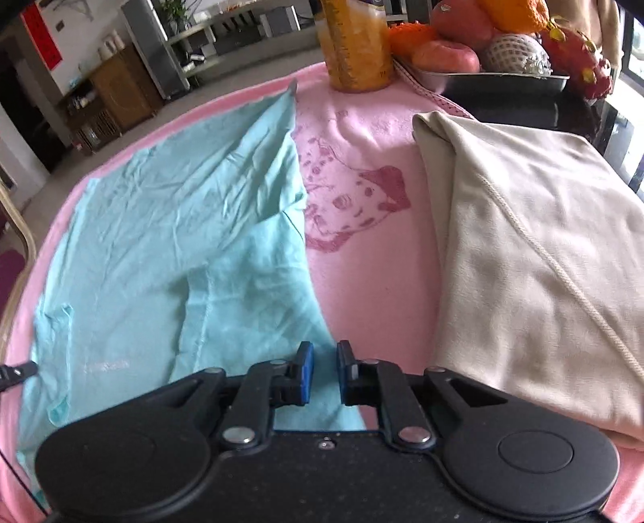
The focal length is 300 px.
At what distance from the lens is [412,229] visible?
0.631ft

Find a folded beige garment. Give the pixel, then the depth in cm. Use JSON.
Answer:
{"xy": [535, 257], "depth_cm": 13.1}

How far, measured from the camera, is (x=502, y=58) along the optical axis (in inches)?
9.46

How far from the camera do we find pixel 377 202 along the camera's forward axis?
212 mm

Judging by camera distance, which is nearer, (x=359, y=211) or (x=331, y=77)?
(x=359, y=211)

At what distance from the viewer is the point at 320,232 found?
20.9 cm

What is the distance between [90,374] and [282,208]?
213 millimetres

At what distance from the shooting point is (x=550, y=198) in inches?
5.85

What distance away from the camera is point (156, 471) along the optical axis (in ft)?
0.132

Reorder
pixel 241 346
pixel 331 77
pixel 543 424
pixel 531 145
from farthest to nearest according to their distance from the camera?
pixel 331 77 > pixel 531 145 > pixel 241 346 > pixel 543 424

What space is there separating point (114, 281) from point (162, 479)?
263 millimetres

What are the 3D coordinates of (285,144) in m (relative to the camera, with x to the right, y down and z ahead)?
(-0.040, -0.125, 0.259)

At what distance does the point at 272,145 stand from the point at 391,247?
0.555ft

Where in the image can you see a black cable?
(23, 484)

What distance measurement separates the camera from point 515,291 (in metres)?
0.127

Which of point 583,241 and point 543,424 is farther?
point 583,241

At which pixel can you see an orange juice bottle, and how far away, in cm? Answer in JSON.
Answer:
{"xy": [356, 44], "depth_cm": 26.7}

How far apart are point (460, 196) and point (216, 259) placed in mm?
164

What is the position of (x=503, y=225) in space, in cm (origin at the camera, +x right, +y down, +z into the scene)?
(9.7, -2.9, 14.3)

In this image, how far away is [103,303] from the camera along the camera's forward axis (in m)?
0.220
